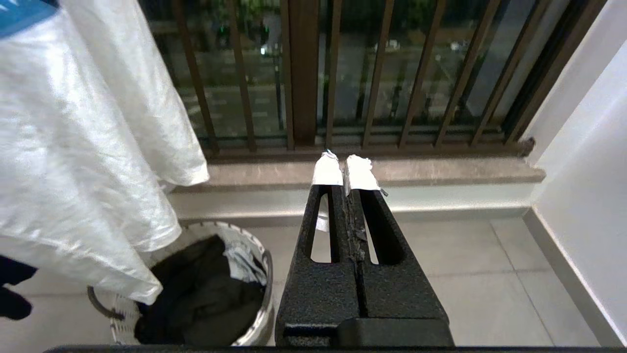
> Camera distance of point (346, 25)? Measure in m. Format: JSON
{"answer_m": 0.810}
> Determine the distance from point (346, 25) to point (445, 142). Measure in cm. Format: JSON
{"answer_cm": 52.4}
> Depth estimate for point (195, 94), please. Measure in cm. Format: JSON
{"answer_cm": 93.9}
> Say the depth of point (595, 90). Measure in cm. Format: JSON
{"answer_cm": 84.2}
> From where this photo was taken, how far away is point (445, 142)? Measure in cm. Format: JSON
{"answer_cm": 107.4}
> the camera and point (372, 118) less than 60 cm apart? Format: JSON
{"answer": false}
